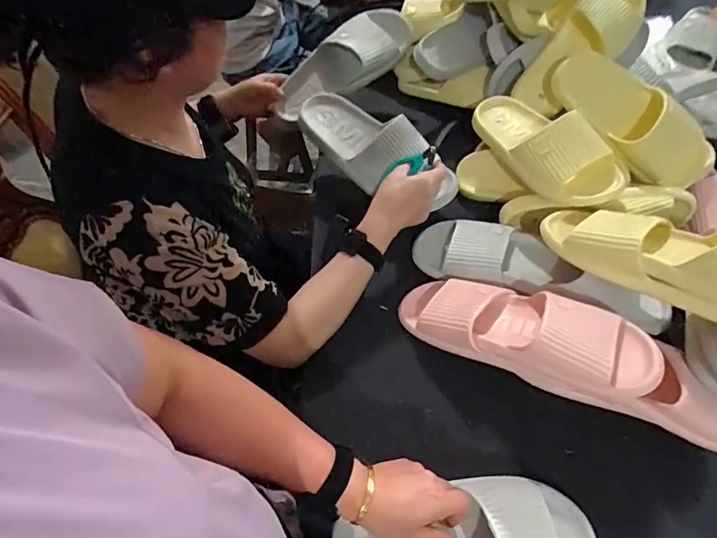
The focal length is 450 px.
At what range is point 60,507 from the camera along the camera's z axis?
180 mm

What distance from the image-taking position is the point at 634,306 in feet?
1.93

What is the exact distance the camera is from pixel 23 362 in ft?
0.68

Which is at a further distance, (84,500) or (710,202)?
(710,202)

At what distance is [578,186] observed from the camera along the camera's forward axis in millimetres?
610

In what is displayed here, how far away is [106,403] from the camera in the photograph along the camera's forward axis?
9.52 inches

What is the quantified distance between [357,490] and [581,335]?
0.925ft

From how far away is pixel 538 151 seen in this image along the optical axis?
0.62 m

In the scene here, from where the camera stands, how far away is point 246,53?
134.4 cm

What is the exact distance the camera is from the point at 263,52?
138.3 cm

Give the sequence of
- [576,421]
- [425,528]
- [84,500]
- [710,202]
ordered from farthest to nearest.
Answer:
1. [710,202]
2. [576,421]
3. [425,528]
4. [84,500]

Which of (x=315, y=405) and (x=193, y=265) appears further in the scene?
(x=315, y=405)

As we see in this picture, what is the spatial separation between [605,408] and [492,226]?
28.6 cm

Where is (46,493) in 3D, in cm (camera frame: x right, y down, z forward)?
(-12.6, 9.0, 18.0)

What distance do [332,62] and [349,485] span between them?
705 mm

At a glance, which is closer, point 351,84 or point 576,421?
point 576,421

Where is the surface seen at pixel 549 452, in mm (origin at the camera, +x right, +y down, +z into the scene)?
(232, 224, 541)

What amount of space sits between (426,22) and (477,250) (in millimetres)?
488

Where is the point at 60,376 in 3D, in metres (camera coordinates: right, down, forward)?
(-0.146, 0.053, 0.221)

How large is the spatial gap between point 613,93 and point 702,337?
14.59 inches

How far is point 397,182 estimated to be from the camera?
2.036ft

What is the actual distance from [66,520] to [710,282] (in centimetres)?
55.8

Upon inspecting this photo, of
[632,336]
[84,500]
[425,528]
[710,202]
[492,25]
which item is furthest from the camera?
[492,25]
